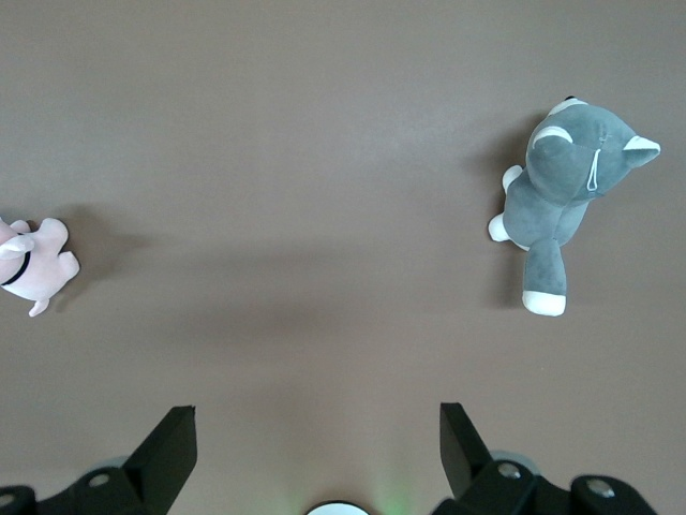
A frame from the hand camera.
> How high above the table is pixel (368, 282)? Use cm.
around 0cm
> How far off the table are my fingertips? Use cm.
around 47cm
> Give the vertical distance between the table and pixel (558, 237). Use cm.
around 8cm
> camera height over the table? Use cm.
around 62cm
